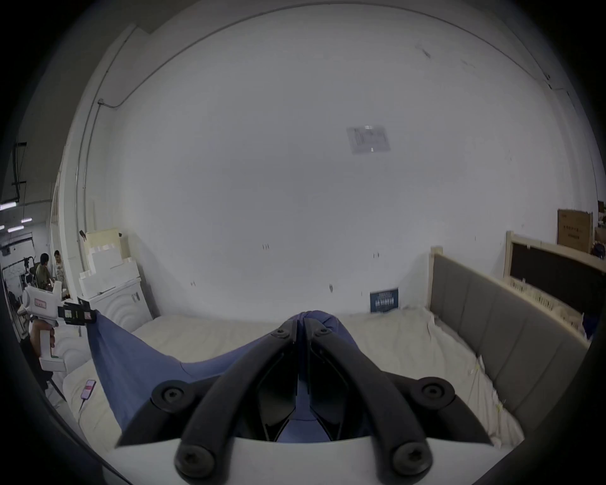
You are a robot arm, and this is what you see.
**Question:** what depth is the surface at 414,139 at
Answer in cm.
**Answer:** ~79.2 cm

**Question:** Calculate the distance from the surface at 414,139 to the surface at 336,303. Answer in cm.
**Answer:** ~107.1 cm

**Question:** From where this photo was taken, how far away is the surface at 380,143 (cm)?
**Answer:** ~83.0 cm

